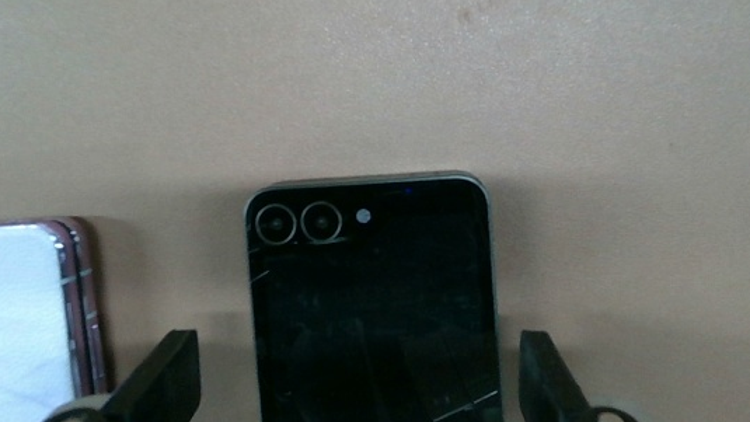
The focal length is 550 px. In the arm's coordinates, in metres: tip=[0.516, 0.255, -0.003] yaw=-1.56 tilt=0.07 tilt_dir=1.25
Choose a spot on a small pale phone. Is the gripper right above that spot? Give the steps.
Small pale phone: at (20, 324)
Going straight down, the gripper lands at: (360, 343)
Error right in the picture: about -0.099 m
Error up in the picture: about 0.010 m
Picture right, in the arm's axes = (cos(yaw), sin(yaw)) = (cos(-1.56), sin(-1.56)) = (0.011, -1.000)
Picture up, in the arm's axes = (-sin(yaw), cos(yaw)) = (1.000, 0.011)
Move = error right * picture right + error up * picture up = -0.099 * (0.011, -1.000) + 0.010 * (1.000, 0.011) = (0.009, 0.099) m
New position = tip + move = (0.516, 0.255) + (0.009, 0.099) = (0.525, 0.354) m
Distance to move = sqrt(0.009^2 + 0.099^2) = 0.099 m
Lined up (within 0.02 m)? 0.099 >= 0.02, so no
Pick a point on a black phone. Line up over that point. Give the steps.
Black phone: at (372, 268)
Going straight down, the gripper lands at: (360, 343)
Error right in the picture: about 0.005 m
Error up in the picture: about 0.026 m
Picture right, in the arm's axes = (cos(yaw), sin(yaw)) = (cos(-1.56), sin(-1.56)) = (0.011, -1.000)
Picture up, in the arm's axes = (-sin(yaw), cos(yaw)) = (1.000, 0.011)
Move = error right * picture right + error up * picture up = 0.005 * (0.011, -1.000) + 0.026 * (1.000, 0.011) = (0.026, -0.005) m
New position = tip + move = (0.516, 0.255) + (0.026, -0.005) = (0.542, 0.250) m
Distance to move = sqrt(0.026^2 + (-0.005)^2) = 0.026 m
Lined up already (within 0.02 m)? 0.026 >= 0.02, so no
